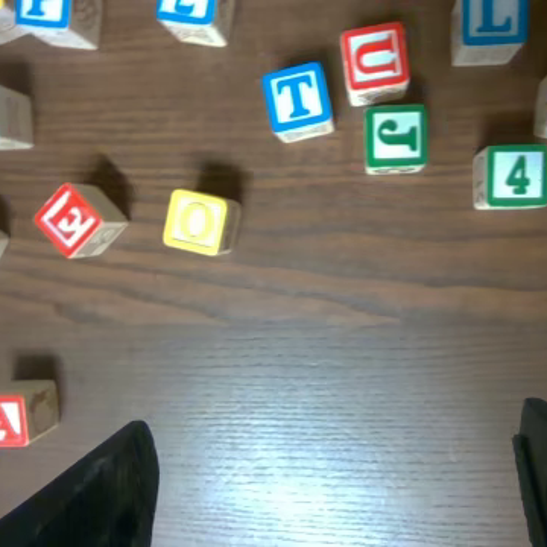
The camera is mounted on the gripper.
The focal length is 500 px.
What planar nudge makes the fingers point straight at the cube at (511, 167)? Reply in plain English.
Move 9.1cm to the right and 1.8cm up.
Relative to the gripper, how far over to the left or right is the block at (81, 221)? Reply in plain English.
About 12.9cm to the left.
Would the cube at (511, 167) remain out ahead of the end effector after it moves 20cm forward? Return a boolean.
False
